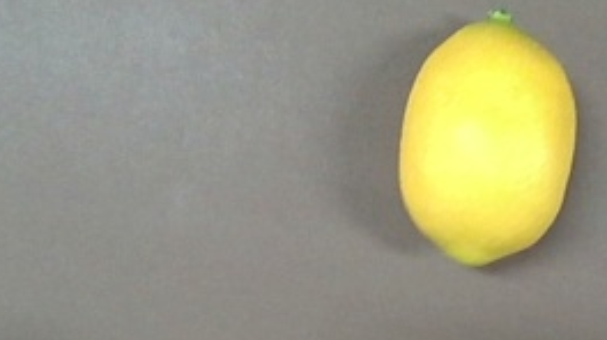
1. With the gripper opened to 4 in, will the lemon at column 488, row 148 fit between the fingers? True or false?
true
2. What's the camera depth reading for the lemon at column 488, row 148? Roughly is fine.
Looks like 12 in.
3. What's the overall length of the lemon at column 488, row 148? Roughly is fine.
That's around 4 in.
